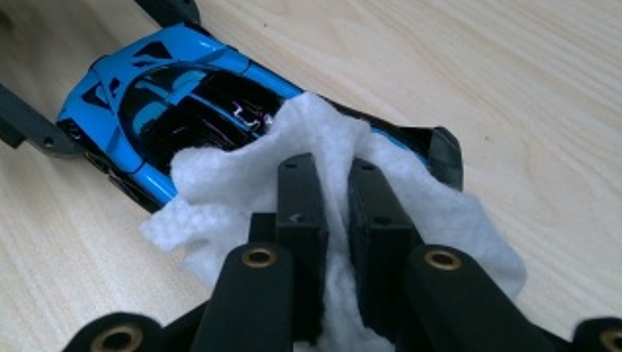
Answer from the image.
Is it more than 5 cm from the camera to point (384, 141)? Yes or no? yes
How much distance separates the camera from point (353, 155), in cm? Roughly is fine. It's 10 cm away.
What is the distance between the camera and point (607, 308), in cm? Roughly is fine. 13 cm from the camera.
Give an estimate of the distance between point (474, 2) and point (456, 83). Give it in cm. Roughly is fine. My estimate is 5 cm.
